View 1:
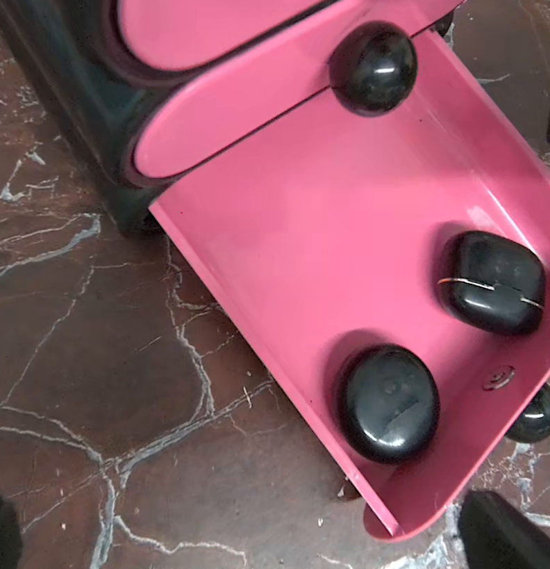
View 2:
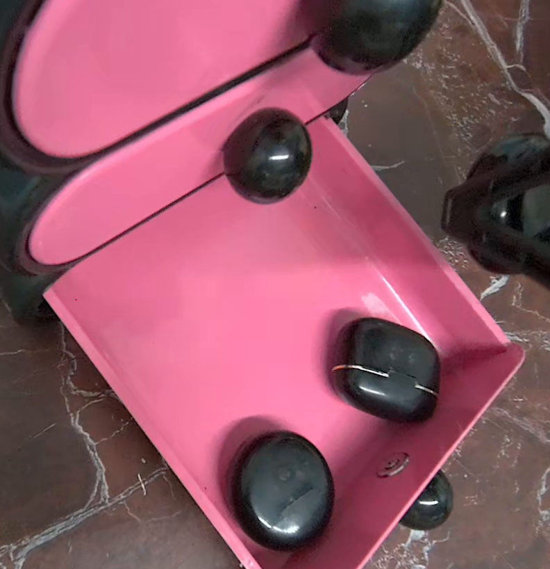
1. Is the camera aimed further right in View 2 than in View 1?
Yes.
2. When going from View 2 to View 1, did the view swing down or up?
Down.
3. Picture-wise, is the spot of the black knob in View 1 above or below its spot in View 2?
Above.
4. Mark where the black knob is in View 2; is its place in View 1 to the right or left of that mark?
Right.
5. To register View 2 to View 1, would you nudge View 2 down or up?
Up.
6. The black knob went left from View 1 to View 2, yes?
Yes.
